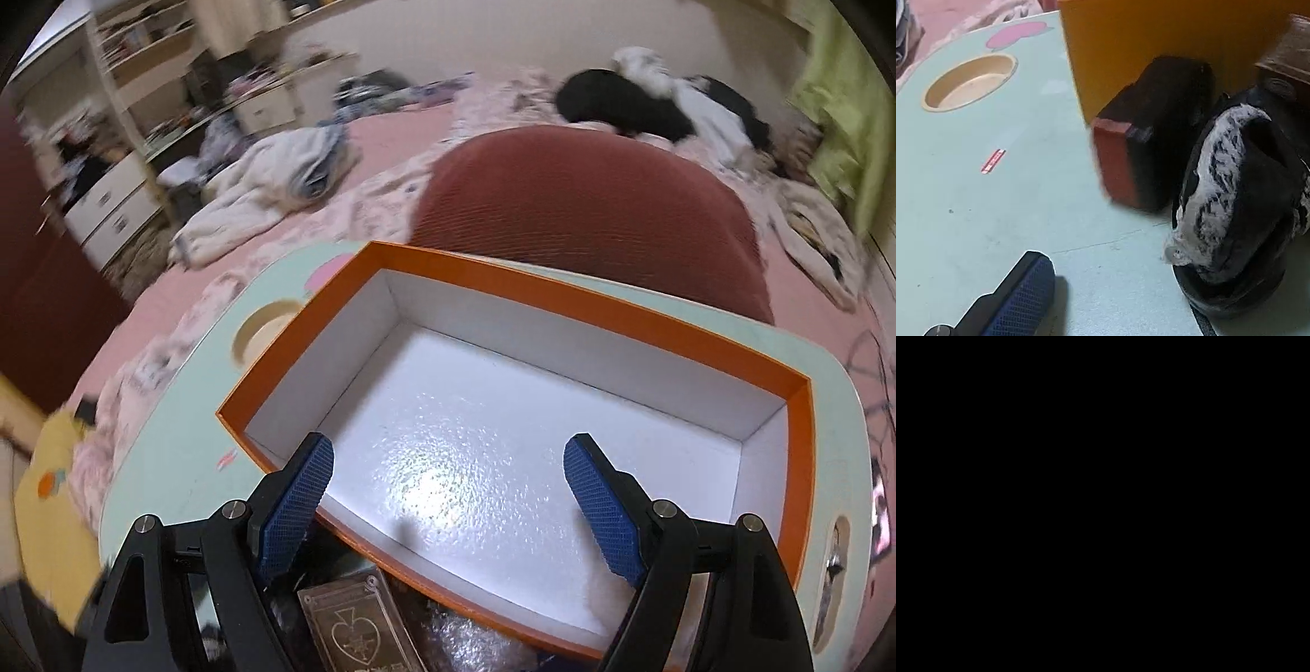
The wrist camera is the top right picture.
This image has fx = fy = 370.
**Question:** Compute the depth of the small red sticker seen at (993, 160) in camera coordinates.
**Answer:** 18.1 centimeters

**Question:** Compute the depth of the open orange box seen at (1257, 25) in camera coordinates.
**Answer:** 14.0 centimeters

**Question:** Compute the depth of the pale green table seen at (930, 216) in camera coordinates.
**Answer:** 16.1 centimeters

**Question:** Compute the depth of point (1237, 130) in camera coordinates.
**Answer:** 7.8 centimeters

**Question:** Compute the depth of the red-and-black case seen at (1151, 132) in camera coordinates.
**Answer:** 11.7 centimeters

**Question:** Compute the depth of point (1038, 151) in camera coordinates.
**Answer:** 17.8 centimeters

